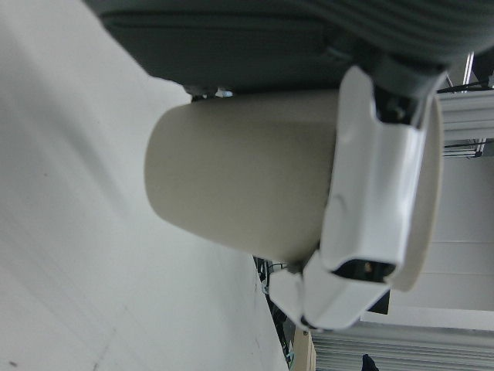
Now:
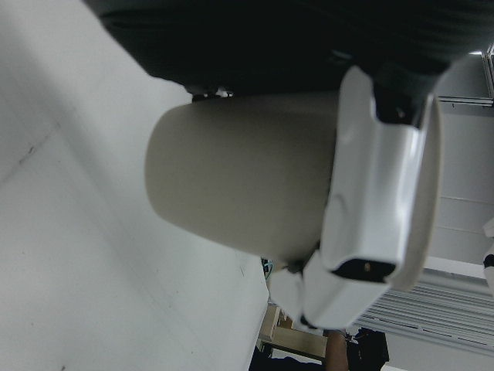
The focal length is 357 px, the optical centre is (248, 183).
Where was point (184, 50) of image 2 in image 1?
on the gripper
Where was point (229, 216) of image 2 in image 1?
moved
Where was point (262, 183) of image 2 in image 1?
moved
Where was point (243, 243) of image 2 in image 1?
moved
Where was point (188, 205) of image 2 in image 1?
moved
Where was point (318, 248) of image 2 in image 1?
on the gripper
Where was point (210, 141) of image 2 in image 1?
moved
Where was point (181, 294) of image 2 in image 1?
out of view
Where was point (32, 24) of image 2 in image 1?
[98, 256]
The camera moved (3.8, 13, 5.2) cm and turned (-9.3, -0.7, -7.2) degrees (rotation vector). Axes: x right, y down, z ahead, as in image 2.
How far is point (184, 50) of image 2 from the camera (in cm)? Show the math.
In image 1: it moves with the camera, so can't triangulate
Estimated depth ≈ 8.5 cm
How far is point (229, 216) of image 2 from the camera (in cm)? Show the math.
In image 1: it moved, so can't triangulate
Estimated depth ≈ 11.6 cm
